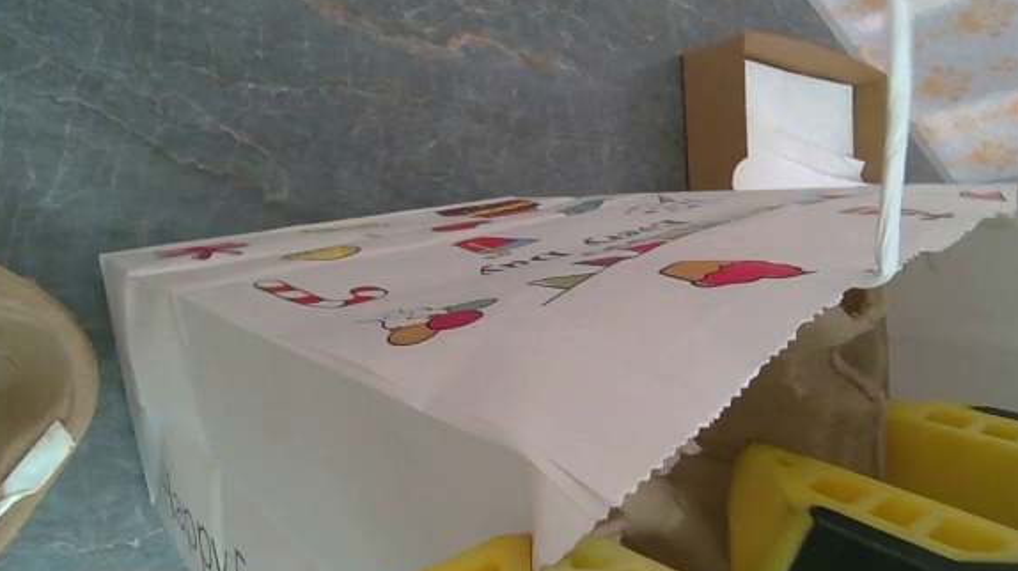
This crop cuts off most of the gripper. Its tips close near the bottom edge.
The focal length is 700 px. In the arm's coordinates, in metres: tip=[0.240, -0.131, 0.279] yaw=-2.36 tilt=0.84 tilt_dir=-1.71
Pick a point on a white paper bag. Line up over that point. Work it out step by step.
White paper bag: pixel (422, 410)
Going straight down, the gripper lands at: (143, 400)
Error right in the picture ~ -0.007 m (measured in the arm's xy plane; from this camera angle, the point appears right of the landing spot)
Error up in the picture ~ 0.020 m
Picture right, in the arm's axes = (cos(yaw), sin(yaw)) = (cos(-2.36), sin(-2.36)) = (-0.710, -0.704)
Picture up, in the arm's axes = (-sin(yaw), cos(yaw)) = (0.704, -0.710)
Move = error right * picture right + error up * picture up = -0.007 * (-0.710, -0.704) + 0.020 * (0.704, -0.710) = (0.019, -0.009) m
Target = tip + move = (0.240, -0.131) + (0.019, -0.009) = (0.259, -0.140) m
Distance to move = sqrt(0.019**2 + (-0.009)**2) = 0.021 m
Lined up already (within 0.02 m)? 0.021 >= 0.02, so no
